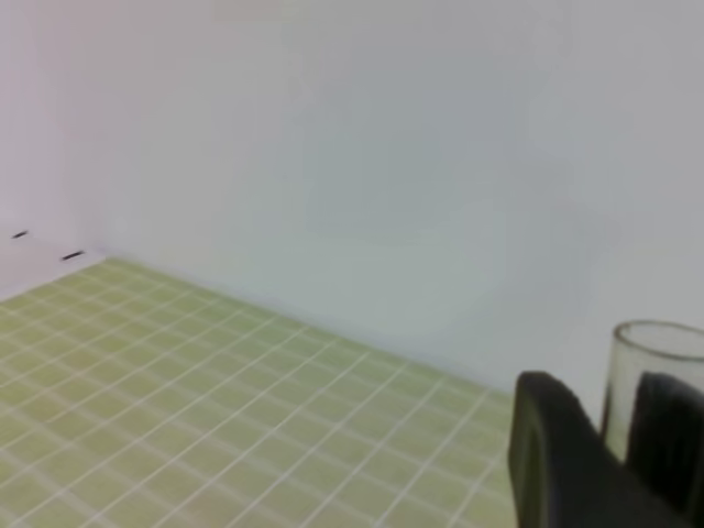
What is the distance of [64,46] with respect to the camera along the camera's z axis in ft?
2.955

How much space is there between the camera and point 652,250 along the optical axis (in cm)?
57.1

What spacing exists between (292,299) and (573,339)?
1.126 feet

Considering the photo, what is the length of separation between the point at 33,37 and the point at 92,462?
63.4 cm

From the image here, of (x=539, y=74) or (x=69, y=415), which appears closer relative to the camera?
(x=539, y=74)

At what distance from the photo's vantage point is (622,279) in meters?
0.594

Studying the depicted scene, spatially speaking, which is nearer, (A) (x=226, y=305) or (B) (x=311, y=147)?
(B) (x=311, y=147)

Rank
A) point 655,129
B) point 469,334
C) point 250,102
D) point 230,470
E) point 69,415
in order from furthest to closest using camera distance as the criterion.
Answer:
point 250,102 > point 469,334 > point 69,415 > point 230,470 > point 655,129

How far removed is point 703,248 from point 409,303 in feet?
0.953

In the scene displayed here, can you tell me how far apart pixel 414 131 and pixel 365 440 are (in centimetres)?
30.1

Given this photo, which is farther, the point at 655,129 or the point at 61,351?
the point at 61,351

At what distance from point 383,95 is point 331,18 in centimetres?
9.1

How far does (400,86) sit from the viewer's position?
0.646 m

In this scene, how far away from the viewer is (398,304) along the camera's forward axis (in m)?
0.742

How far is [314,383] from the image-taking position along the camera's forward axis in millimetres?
709

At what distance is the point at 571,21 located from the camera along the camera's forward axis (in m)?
0.541

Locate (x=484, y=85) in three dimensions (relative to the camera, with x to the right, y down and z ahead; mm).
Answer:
(128, -176, 600)

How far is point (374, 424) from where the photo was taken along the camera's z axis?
25.51 inches

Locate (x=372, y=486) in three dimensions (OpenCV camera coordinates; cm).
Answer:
(2.7, 17.3, 56.9)

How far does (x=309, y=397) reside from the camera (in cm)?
68.6

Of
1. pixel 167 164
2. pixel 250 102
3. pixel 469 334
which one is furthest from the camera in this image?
pixel 167 164

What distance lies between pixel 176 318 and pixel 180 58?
12.29 inches

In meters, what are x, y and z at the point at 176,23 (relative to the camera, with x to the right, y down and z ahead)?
(-0.189, -0.298, 0.777)
